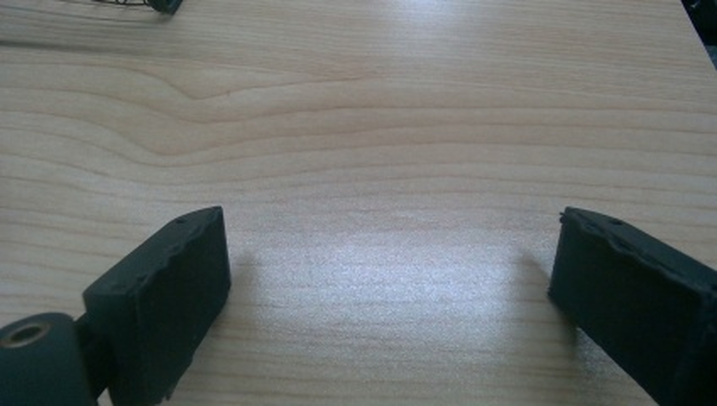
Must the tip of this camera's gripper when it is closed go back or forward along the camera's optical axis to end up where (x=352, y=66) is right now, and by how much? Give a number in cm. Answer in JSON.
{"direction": "forward", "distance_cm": 2.8}

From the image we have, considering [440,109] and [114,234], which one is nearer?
[114,234]

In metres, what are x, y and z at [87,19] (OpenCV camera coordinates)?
(-0.114, -0.077, 0.153)

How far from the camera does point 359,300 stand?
0.101 meters

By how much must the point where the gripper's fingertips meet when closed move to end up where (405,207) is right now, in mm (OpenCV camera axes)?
(6, -5, 2)

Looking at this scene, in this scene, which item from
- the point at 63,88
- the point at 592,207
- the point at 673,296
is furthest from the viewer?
the point at 63,88

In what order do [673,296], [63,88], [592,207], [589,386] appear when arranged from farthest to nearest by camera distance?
[63,88] > [592,207] > [589,386] > [673,296]

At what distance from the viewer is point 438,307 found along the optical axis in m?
0.100

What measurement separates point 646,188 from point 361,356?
105mm

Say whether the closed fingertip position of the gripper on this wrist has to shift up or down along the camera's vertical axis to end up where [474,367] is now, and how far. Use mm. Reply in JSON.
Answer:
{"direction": "down", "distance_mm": 36}

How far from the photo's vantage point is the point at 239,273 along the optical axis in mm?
104

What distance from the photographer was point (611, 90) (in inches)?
5.38

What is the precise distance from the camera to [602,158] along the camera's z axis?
0.404ft

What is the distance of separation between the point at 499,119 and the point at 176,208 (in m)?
0.112

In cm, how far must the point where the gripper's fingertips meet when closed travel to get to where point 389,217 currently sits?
0.2

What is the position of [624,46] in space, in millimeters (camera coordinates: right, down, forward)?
(108, -63, 147)

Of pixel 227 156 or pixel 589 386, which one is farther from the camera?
pixel 227 156

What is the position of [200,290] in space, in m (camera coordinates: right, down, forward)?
(-0.033, 0.018, 0.076)

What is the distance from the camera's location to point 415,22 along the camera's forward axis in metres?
0.152

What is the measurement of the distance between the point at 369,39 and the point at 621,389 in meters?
0.139

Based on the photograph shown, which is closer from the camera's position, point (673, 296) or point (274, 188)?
point (673, 296)

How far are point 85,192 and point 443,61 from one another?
0.436ft

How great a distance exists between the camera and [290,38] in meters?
0.148

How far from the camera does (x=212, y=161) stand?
0.397 feet

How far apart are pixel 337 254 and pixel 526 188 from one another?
0.064 m

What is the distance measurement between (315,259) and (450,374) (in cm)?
4.7

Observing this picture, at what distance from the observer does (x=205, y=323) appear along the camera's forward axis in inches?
3.10
